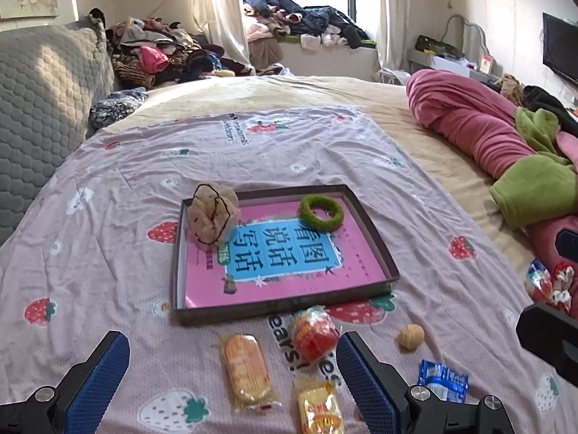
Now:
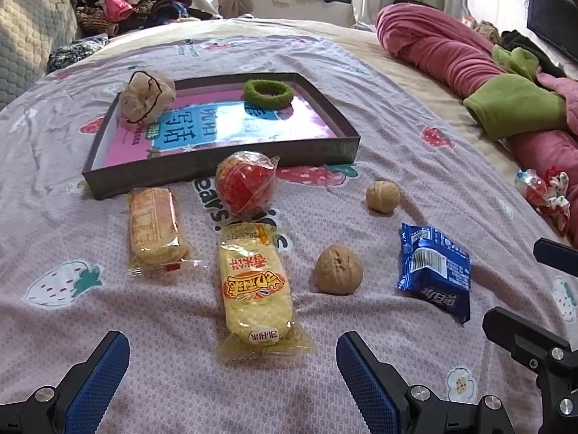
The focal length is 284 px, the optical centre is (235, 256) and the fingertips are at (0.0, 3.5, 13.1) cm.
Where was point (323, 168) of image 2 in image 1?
[368, 304]
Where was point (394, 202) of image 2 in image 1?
[419, 343]
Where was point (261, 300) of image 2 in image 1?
out of view
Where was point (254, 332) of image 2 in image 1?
out of view
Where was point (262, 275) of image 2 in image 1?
[327, 418]
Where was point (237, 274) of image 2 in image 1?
[312, 417]
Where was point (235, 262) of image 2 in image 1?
[310, 407]
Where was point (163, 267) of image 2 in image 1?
[259, 407]
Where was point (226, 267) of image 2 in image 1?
[305, 411]
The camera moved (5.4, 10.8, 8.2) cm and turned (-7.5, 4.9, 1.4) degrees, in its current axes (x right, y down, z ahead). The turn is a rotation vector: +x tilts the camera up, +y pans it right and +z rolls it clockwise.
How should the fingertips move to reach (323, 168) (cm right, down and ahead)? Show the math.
Same point in image 1: (368, 304)
Lens distortion: too large to triangulate
Estimated depth ≈ 28.5 cm
Right of the camera ≈ 9.5 cm
Down from the camera ≈ -9.4 cm
Offset = (right, down, depth) - fingertips = (9.5, -9.4, 28.5) - (0.0, 3.5, 13.1) = (9.5, -12.9, 15.4) cm
Between the fingers? no
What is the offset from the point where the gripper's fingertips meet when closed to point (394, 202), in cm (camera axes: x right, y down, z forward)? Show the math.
Same point in image 1: (419, 343)
Lens distortion: too large to triangulate
Estimated depth ≈ 22.1 cm
Right of the camera ≈ 14.2 cm
Down from the camera ≈ -4.8 cm
Offset = (right, down, depth) - fingertips = (14.2, -4.8, 22.1) - (0.0, 3.5, 13.1) = (14.2, -8.3, 9.0) cm
Between the fingers? no
